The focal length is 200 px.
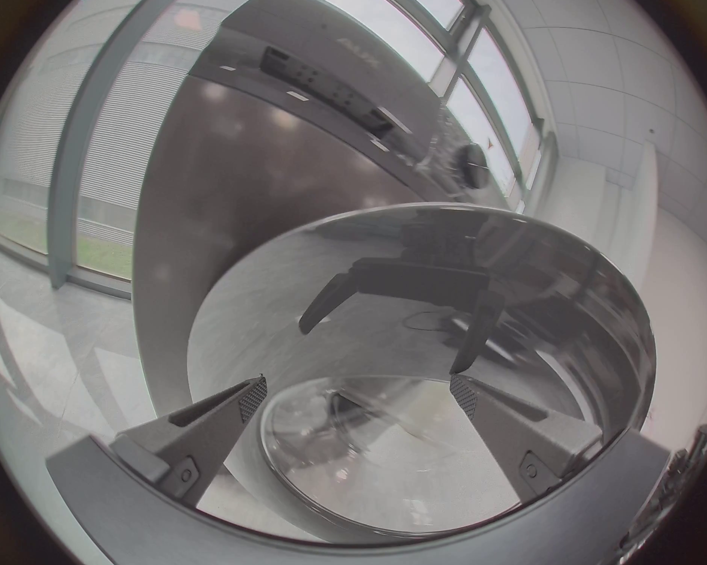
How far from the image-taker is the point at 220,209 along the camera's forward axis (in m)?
0.123

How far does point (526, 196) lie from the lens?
1.607 meters

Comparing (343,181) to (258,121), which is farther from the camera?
(343,181)

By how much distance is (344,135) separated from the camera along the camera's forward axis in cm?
13.4

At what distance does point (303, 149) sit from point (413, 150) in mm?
104

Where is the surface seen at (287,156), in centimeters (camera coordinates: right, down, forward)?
(-5.0, -9.4, 12.6)

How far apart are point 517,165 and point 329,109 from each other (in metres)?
2.313

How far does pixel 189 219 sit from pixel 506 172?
228.4 cm

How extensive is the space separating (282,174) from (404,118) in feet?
0.390

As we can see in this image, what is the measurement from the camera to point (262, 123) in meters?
0.106

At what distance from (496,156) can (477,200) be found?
1.746m

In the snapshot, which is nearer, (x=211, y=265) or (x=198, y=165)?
(x=198, y=165)

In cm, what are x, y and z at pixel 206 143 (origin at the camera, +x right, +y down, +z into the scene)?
(-10.2, -9.6, 9.6)

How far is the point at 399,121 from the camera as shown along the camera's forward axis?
0.450 feet

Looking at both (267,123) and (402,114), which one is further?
(402,114)

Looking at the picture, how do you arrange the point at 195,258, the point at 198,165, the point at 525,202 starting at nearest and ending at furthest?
the point at 198,165 < the point at 195,258 < the point at 525,202

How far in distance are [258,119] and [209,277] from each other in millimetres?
130

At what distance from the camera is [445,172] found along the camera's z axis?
0.185 m

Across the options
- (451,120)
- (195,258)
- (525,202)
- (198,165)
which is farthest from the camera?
(525,202)

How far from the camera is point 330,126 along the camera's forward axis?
0.412ft

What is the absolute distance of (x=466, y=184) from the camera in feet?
0.676

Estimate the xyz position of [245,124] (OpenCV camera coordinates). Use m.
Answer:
(-0.076, -0.111, 0.101)

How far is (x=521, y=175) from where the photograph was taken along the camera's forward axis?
1.471 metres
